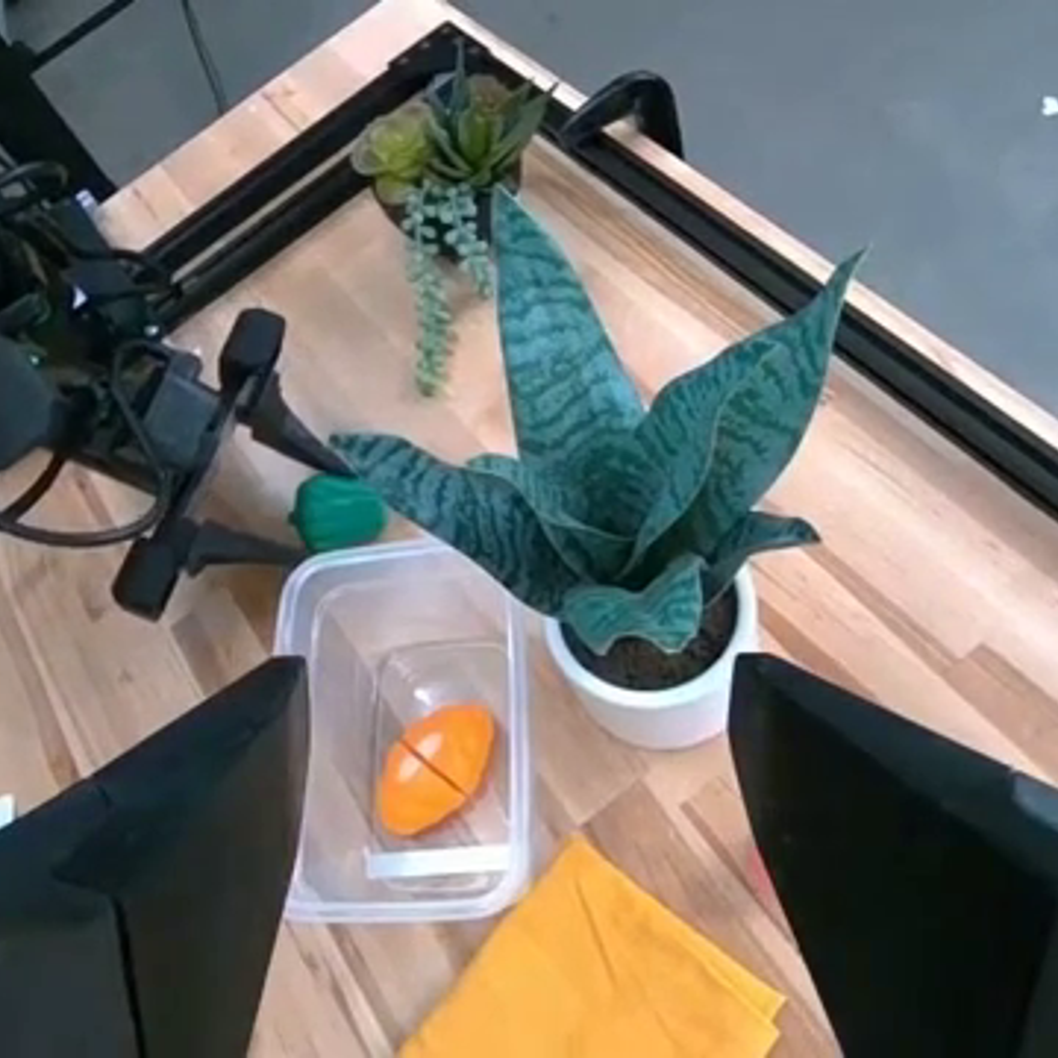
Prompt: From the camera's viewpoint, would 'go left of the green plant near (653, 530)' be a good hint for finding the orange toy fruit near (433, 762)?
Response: yes

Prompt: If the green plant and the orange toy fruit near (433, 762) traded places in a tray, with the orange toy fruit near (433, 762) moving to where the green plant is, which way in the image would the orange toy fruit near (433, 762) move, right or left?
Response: right

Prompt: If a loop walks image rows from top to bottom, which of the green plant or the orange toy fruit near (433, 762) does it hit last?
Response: the orange toy fruit

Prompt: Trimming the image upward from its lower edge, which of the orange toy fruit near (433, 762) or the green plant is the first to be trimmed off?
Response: the orange toy fruit

